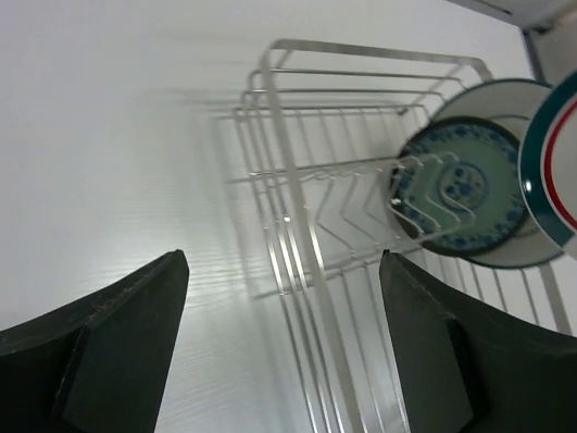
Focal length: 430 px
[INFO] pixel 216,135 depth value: 396mm
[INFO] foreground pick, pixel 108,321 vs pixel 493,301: pixel 108,321
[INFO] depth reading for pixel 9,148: 304mm
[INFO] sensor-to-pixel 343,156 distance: 476mm
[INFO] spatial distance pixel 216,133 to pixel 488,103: 289mm
